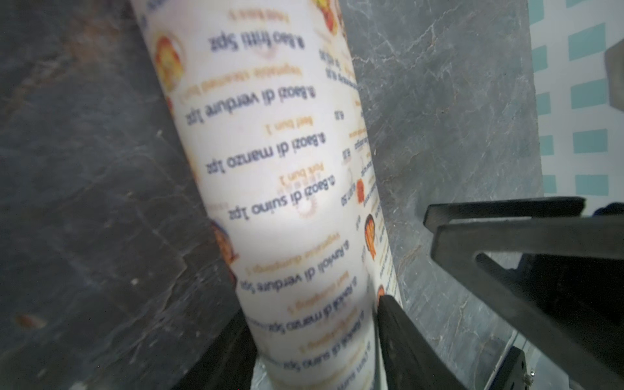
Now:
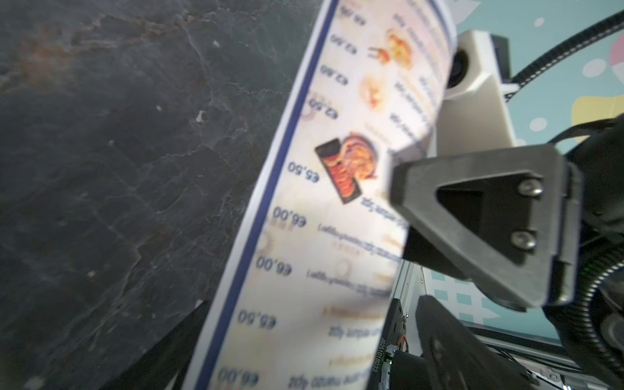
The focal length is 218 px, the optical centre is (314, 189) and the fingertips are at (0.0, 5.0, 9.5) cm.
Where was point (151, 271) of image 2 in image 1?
[197, 284]
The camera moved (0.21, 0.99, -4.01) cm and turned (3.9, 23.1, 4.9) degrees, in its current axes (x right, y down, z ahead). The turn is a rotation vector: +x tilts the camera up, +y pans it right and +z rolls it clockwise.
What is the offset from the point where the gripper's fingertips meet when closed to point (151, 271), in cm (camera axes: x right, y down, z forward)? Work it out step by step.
Same point in image 1: (197, 284)
Lens distortion: small
With the camera's turn undone = (197, 284) rotated by (-3.9, -23.1, -4.9) degrees = (47, 365)
Parallax in x = 47 - 151 = -104 px
Pixels from centre = 47 - 314 = -267 px
Depth = (focal length * move right - pixels from centre * move ahead) / parallax = (218 * 0.21 - (-267) * (-4.01)) / (-104) = (45.78 - 1070.67) / (-104) = -1024.89 / (-104) = 9.9 cm
Right of the camera: about -7.5 cm
Down from the camera: about 3.5 cm
Offset = (right, down, depth) - fingertips = (-7.5, 3.5, 9.9) - (0.0, 5.0, 9.5) = (-7.5, -1.5, 0.4) cm
Between the fingers? no
